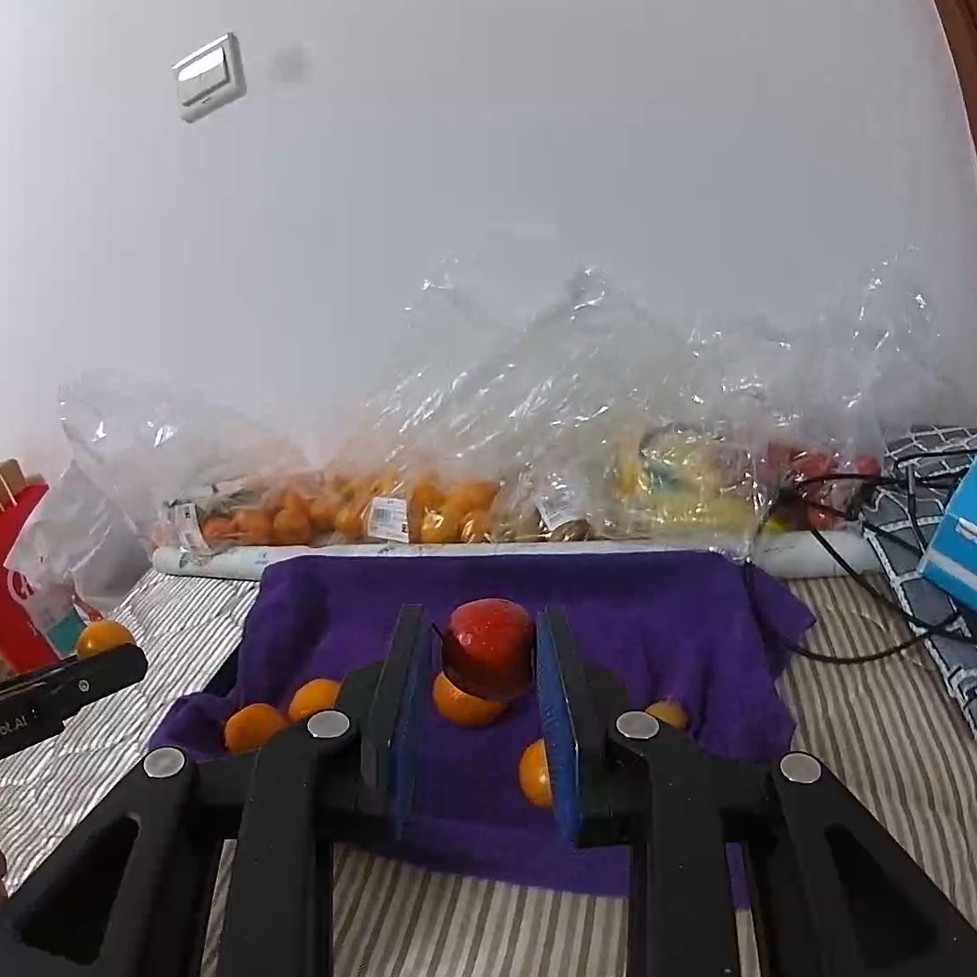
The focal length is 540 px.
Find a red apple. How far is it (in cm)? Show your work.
Location: (489, 637)
Edges: (485, 698), (490, 598)
Apparent size = √((490 - 485)² + (698 - 598)²) = 100 px
Real size ≈ 2.3 cm
Depth = focal length × real size / apparent size = 540 × 2.3 / 100 = 12.4 cm
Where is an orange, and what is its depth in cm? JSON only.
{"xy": [250, 725], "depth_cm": 26.5}
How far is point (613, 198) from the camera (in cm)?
41.3
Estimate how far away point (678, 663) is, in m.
0.293
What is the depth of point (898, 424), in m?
0.410
